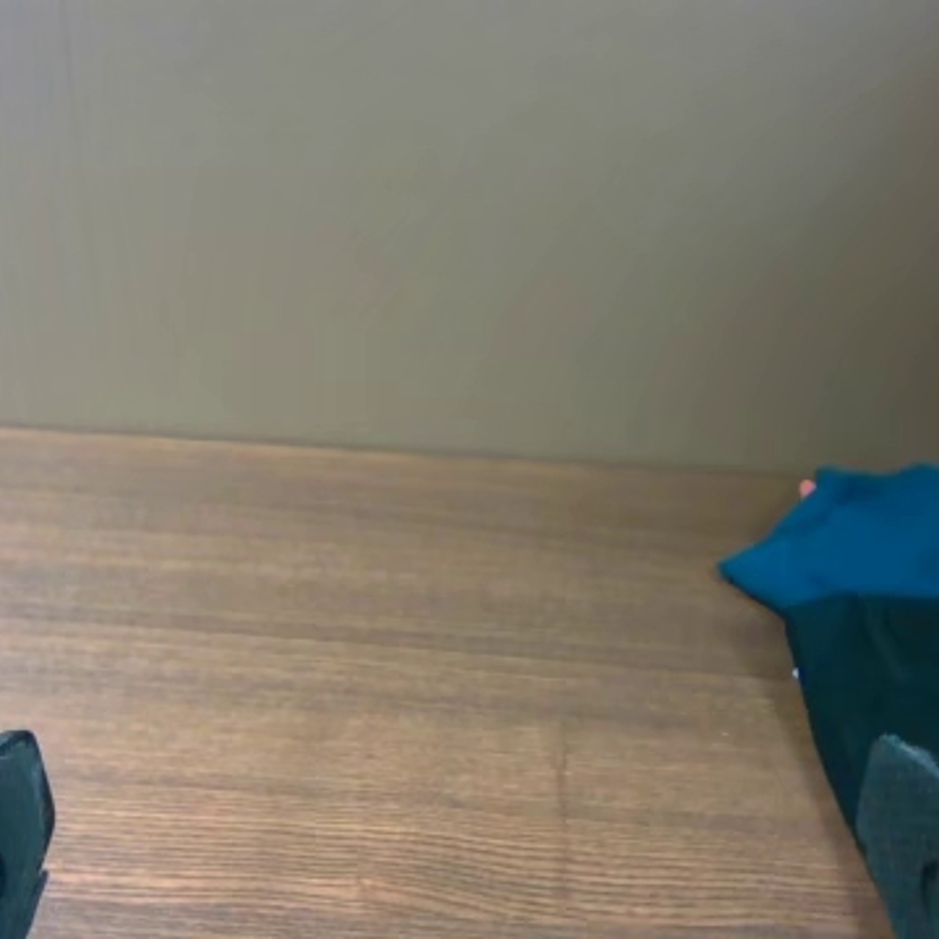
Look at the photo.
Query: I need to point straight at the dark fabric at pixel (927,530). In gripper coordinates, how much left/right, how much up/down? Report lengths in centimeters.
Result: Go 24.8 centimeters to the right and 15.4 centimeters down.
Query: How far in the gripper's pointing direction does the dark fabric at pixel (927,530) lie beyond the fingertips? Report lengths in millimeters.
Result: The dark fabric at pixel (927,530): 339 millimeters.
